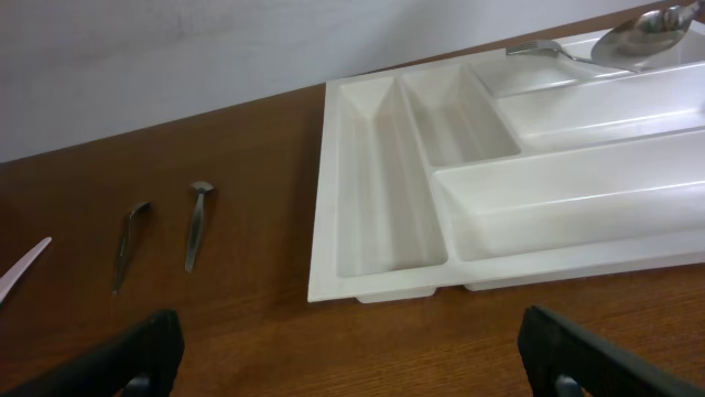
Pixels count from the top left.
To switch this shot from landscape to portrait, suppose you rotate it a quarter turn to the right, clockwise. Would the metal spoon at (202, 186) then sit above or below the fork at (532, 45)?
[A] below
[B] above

[B] above

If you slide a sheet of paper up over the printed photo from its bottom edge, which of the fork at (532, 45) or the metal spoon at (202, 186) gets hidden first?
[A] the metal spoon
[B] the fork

[A] the metal spoon

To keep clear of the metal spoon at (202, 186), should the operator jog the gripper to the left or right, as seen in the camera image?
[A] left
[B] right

[B] right

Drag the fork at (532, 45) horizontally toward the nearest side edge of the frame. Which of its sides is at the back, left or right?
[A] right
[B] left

[B] left

